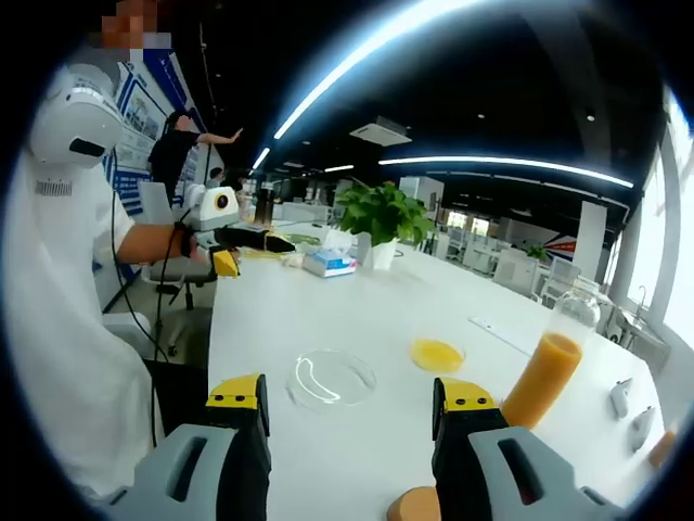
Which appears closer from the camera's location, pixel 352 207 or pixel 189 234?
pixel 189 234

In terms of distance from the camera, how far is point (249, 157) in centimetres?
522.5

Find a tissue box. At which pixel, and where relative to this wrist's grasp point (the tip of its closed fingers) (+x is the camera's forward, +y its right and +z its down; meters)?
[331, 261], offset (0.518, -0.084, -0.076)

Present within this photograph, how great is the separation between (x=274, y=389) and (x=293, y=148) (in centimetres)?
625.2

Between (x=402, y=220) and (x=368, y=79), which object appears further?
(x=368, y=79)

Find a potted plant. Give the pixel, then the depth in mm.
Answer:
[380, 217], 738 mm

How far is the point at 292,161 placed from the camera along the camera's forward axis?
210.52 inches

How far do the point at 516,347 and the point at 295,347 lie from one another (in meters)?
0.470

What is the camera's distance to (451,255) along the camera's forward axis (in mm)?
4886

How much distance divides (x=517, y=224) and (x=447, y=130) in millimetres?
2552

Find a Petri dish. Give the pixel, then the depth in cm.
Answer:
(437, 355), 36.5 cm

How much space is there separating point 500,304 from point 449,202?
5.048 m

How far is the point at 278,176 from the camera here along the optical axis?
17.940 feet

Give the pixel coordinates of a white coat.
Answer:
[64, 326]

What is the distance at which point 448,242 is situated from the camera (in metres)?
4.688

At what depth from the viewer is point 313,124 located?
13.266 feet

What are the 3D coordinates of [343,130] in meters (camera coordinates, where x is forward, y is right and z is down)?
(4.259, -0.296, -2.918)

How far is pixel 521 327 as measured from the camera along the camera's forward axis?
522 mm

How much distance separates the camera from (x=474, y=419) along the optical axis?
65 millimetres

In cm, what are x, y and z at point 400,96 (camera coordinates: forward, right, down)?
(263.2, 63.6, -251.9)
